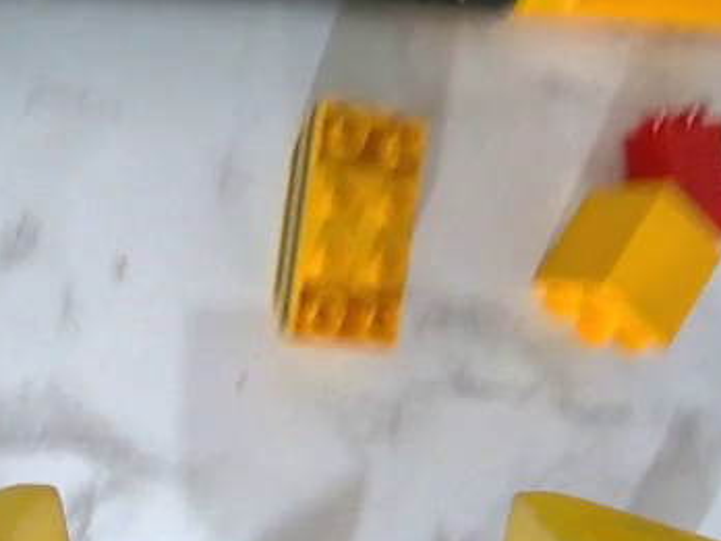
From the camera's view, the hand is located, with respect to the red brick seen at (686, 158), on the left.
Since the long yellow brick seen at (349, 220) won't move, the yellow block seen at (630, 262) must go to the left in the image to meet it.
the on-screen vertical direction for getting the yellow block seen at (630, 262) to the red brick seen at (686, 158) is up
